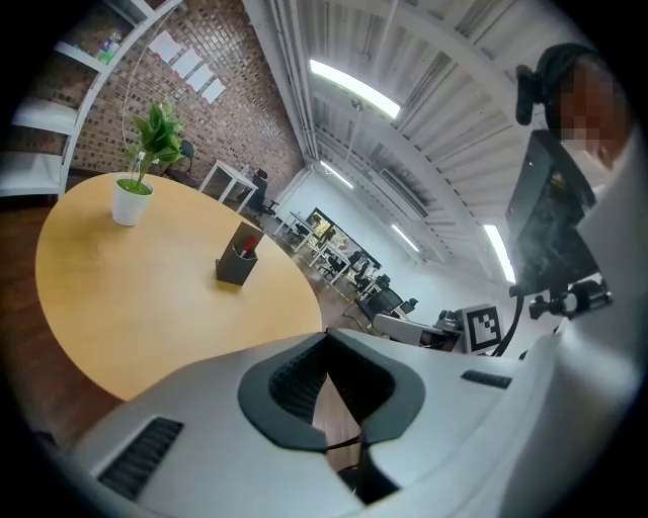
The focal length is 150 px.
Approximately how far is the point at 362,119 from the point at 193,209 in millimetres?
2583

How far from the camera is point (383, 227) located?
186.20 inches

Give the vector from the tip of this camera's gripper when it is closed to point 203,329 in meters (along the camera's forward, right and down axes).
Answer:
(0.123, -0.244, 0.089)

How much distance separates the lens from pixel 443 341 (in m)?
0.16

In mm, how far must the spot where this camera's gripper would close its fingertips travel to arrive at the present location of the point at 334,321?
2384

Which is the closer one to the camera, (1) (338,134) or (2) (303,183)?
(1) (338,134)

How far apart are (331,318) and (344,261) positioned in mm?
1660

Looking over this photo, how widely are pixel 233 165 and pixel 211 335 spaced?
10.563 ft

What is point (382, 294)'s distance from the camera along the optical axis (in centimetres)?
262.5

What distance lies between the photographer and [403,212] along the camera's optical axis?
3.63m

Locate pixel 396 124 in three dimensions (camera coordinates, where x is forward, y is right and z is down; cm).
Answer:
(177.3, 109.2, -200.4)

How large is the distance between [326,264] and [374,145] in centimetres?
350.6

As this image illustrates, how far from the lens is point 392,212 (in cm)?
442.6

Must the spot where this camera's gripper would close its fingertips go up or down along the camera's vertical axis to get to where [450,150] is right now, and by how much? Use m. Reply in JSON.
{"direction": "up", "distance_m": 1.488}

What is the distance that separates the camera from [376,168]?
316.0cm

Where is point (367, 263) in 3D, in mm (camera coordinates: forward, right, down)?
(4875, 1381, 247)

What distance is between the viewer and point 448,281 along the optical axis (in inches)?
134.29

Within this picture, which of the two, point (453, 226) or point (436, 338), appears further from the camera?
point (453, 226)

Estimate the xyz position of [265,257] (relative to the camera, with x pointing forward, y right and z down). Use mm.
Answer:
(695, -279, 7)

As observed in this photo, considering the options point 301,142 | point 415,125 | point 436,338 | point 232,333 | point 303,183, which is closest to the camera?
point 436,338

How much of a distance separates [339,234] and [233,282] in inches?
182.02

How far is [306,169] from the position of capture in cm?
490.2

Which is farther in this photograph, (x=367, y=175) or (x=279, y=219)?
(x=279, y=219)

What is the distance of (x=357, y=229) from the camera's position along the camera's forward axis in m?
4.82

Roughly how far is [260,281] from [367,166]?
3399mm

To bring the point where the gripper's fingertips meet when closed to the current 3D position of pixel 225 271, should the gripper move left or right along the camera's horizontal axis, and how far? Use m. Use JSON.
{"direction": "left", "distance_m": 0.275}

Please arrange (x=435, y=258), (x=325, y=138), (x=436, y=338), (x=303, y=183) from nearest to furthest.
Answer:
(x=436, y=338) < (x=325, y=138) < (x=435, y=258) < (x=303, y=183)
